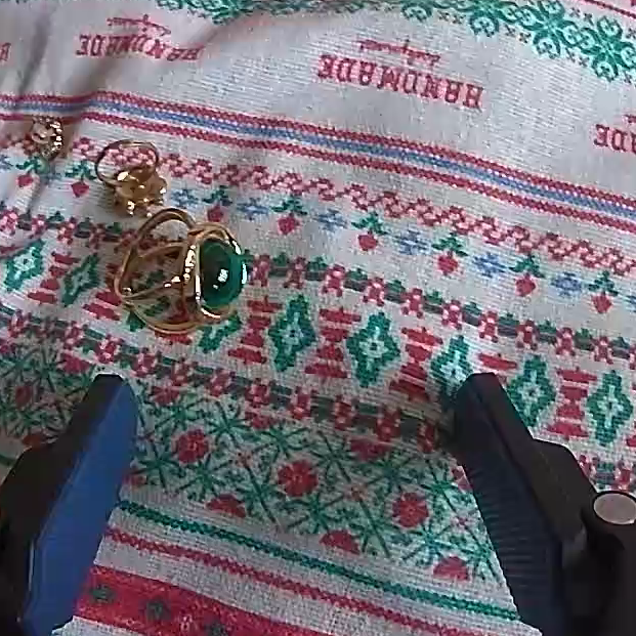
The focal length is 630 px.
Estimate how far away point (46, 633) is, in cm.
6.4
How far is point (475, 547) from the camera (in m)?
0.105
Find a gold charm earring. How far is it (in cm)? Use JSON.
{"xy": [127, 174], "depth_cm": 15.7}
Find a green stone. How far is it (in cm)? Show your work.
Location: (218, 261)
Edges: (222, 241), (222, 309)
Apparent size = 309 - 241 = 68 px
Real size: about 1.5 cm
Depth = focal length * real size / apparent size = 630 * 1.5 / 68 = 13.9 cm
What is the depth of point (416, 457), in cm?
11.5
